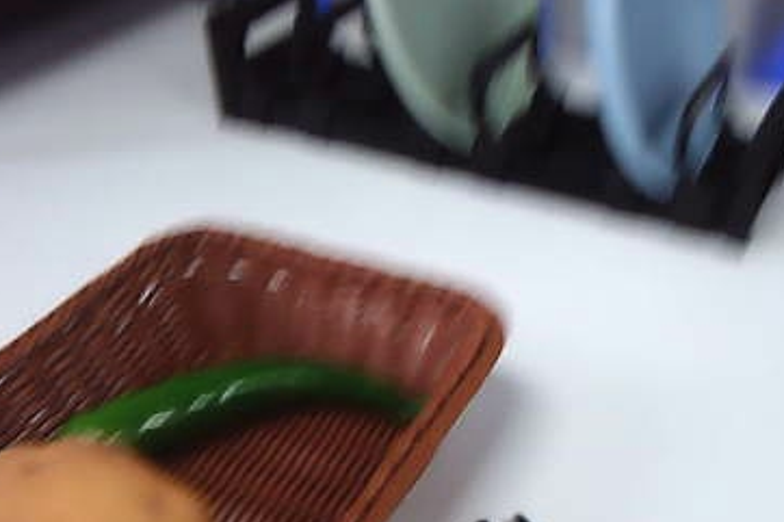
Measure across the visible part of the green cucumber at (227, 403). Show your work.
Real size ≈ 14.4 cm
Edge pixels: (62, 424), (395, 383)
Size in pixels = √((395 - 62)² + (424 - 383)²) = 336 px
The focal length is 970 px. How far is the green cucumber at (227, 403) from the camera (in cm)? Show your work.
Distance = focal length × real size / size in pixels = 970 × 14.4 / 336 = 41.6 cm
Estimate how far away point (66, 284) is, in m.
0.57
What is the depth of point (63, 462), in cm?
34.9
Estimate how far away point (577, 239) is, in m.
0.62
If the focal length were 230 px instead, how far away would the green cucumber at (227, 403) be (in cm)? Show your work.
Distance = focal length × real size / size in pixels = 230 × 14.4 / 336 = 9.9 cm
